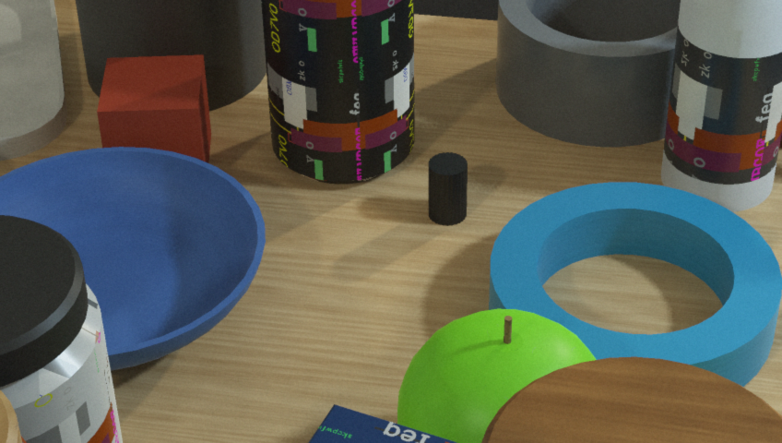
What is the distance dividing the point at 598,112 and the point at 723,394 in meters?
0.33

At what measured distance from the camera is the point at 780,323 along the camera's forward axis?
0.62 m

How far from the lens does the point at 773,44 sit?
62.8cm

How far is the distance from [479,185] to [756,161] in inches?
4.70

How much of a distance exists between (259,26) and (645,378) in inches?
15.66

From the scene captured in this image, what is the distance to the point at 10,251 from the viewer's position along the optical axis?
0.46m

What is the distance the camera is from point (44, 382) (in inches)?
17.45

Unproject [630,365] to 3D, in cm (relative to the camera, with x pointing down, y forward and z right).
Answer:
(3.6, 39.8, 6.0)

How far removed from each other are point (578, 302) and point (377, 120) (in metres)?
0.12

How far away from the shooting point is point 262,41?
755 millimetres

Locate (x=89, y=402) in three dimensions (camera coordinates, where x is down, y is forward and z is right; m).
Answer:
(0.053, 0.461, -0.088)

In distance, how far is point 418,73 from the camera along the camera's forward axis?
76.7cm

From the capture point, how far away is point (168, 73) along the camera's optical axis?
0.69 m

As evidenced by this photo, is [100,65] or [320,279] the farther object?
[100,65]

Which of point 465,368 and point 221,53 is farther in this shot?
point 221,53

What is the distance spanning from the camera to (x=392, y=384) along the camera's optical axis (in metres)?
0.60

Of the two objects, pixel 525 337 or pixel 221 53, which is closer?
pixel 525 337
